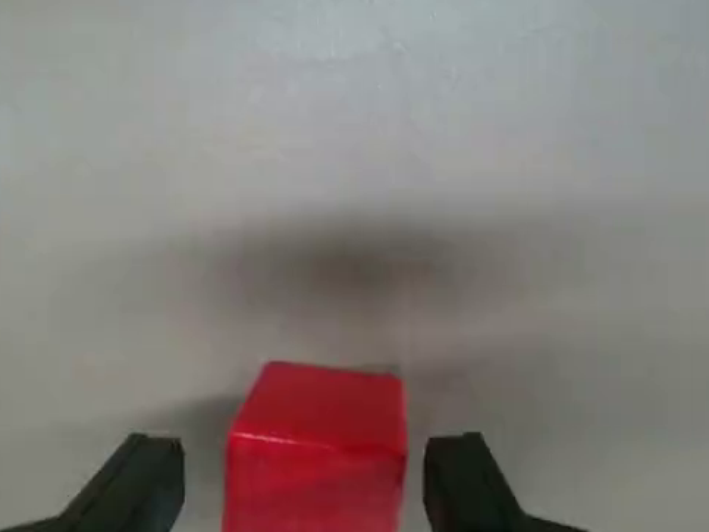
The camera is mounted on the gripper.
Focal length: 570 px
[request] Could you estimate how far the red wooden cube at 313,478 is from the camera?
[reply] 5.6 inches
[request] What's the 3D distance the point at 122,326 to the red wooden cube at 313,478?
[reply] 3.7 inches
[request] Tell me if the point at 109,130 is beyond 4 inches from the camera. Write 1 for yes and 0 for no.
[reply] 1
